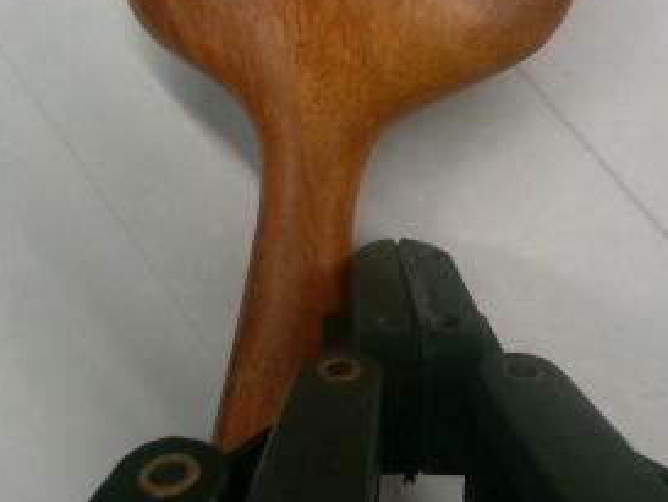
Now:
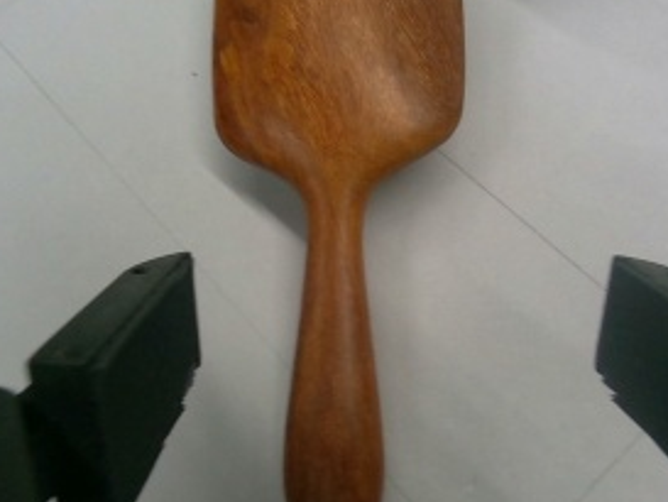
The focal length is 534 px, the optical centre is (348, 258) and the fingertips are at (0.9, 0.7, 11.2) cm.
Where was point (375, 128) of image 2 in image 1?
[400, 17]
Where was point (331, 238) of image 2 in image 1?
[297, 214]
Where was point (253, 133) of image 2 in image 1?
[177, 1]
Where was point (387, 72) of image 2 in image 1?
out of view
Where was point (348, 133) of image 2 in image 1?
[348, 21]
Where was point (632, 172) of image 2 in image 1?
out of view
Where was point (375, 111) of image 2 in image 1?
out of view
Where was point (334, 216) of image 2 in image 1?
[305, 176]
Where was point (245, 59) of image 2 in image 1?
out of view
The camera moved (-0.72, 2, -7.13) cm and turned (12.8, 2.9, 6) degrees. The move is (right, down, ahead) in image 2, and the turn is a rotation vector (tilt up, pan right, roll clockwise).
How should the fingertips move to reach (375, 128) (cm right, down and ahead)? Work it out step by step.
In image 1: (400, 17)
Lens distortion: small
Corrected for the turn = (400, 17) rotated by (-12.8, -2.9, -6) degrees = (352, 147)
Disparity in x = 352 - 375 = -23 px
Pixels from centre = 352 - 348 = 4 px
Depth = (focal length * move right - pixels from centre * move ahead) / disparity = (534 * (-0.72) - 4 * (-7.13)) / (-23) = (-384.48 - (-28.52)) / (-23) = -355.96 / (-23) = 15.5 cm
Right of the camera = (x - centre x) * depth / focal length = (375 - 348) * 15.5 / 534 = 0.8 cm
Down from the camera = (y - centre y) * depth / focal length = (128 - 258) * 15.5 / 534 = -3.8 cm
From the fingertips = (right, down, depth) - fingertips = (0.8, -3.8, 15.5) - (0.9, 0.7, 11.2) = (-0.1, -4.5, 4.3) cm
Between the fingers? no
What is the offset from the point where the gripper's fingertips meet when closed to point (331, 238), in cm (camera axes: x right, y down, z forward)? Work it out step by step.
In image 1: (297, 214)
Lens distortion: small
Corrected for the turn = (297, 214) rotated by (-12.8, -2.9, -6) degrees = (271, 341)
Disparity in y = 341 - 238 = 103 px
Pixels from centre = 341 - 258 = 83 px
Depth = (focal length * move down - pixels from centre * move ahead) / disparity = (534 * 2 - 83 * (-7.13)) / 103 = (1068 - (-591.79)) / 103 = 1659.79 / 103 = 16.1 cm
Right of the camera = (x - centre x) * depth / focal length = (331 - 348) * 16.1 / 534 = -0.5 cm
Down from the camera = (y - centre y) * depth / focal length = (238 - 258) * 16.1 / 534 = -0.6 cm
From the fingertips = (right, down, depth) - fingertips = (-0.5, -0.6, 16.1) - (0.9, 0.7, 11.2) = (-1.4, -1.3, 4.9) cm
Between the fingers? no
